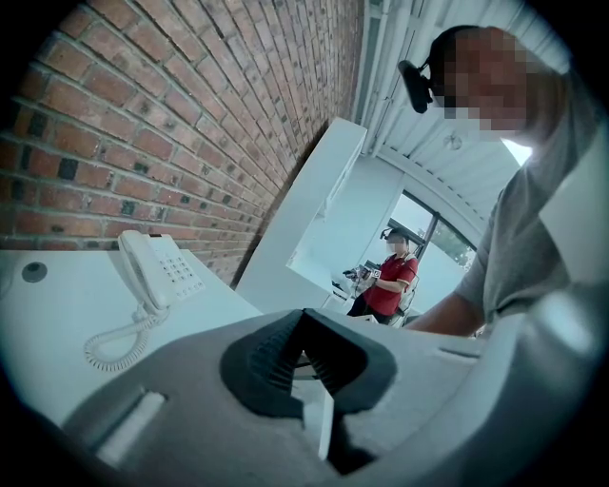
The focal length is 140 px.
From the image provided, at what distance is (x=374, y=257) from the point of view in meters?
2.457

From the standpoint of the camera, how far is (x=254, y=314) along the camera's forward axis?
1.229 feet

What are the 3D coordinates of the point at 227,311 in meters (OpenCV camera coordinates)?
(-0.198, 0.183, 0.322)

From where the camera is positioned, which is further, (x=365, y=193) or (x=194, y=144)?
(x=365, y=193)

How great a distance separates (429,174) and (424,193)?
13.44 inches

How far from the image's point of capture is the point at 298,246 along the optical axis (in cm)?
94.9

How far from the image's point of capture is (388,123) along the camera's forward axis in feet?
3.867

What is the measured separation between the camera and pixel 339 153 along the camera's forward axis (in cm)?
89.2

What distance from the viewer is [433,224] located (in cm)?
218.6

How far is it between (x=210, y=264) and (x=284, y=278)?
0.464 meters

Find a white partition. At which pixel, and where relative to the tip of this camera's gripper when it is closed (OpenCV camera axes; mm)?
[314, 209], offset (57, -257, 806)

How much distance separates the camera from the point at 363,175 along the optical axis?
2.120 meters

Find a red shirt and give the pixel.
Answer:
(392, 277)

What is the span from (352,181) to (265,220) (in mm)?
1743

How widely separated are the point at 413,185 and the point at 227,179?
9.015 feet

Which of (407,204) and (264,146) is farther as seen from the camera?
(407,204)

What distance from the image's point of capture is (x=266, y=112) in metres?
0.460

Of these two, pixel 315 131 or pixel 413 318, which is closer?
pixel 315 131

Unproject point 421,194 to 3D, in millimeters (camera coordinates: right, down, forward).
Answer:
(2104, -839, 2101)
